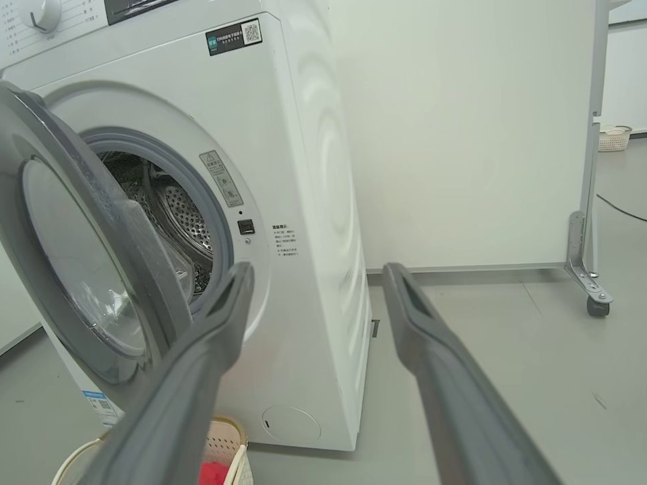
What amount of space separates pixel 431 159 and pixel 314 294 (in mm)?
571

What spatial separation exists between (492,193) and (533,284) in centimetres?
30.9

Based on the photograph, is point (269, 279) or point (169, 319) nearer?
point (169, 319)

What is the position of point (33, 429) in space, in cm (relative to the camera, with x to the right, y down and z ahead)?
(-68.6, 44.0, 68.2)

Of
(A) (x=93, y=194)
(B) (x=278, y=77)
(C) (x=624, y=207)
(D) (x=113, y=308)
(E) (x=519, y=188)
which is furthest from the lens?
(C) (x=624, y=207)

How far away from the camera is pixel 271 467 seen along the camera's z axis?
1.726ft

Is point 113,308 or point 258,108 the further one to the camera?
point 113,308

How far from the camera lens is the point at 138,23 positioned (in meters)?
0.349

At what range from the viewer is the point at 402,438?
1.788ft

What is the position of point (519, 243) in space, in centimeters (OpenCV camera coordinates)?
(49.5, 0.4, 86.5)

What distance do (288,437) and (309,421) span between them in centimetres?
6.6

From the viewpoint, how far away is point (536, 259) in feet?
2.853

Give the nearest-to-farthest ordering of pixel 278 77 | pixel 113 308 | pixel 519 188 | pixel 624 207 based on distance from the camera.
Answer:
pixel 278 77 → pixel 113 308 → pixel 519 188 → pixel 624 207

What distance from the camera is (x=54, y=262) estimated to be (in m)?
0.484

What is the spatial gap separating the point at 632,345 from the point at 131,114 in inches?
36.87

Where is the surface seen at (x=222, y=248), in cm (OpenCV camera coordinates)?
(-14.0, 0.8, 44.2)

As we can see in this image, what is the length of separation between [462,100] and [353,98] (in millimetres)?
248

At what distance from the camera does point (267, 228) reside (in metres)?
0.406

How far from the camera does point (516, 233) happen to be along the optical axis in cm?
85.8

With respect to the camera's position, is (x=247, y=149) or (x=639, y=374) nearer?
(x=247, y=149)

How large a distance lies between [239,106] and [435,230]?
0.679 metres

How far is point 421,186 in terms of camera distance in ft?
2.869

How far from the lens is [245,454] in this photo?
433 millimetres
